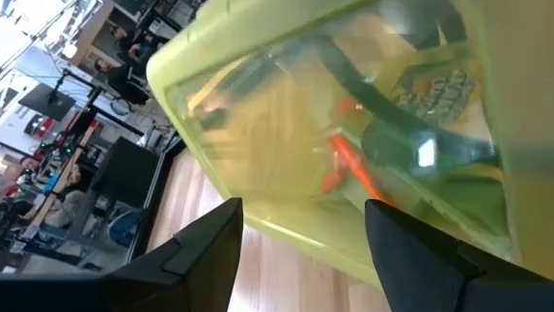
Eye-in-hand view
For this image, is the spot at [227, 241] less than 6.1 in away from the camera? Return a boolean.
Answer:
true
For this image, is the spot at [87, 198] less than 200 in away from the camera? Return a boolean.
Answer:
true
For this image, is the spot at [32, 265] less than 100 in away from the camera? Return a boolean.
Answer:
false
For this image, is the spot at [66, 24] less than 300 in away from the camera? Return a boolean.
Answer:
true
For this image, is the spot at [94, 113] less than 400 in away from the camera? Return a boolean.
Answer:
true
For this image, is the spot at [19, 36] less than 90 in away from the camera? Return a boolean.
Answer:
false
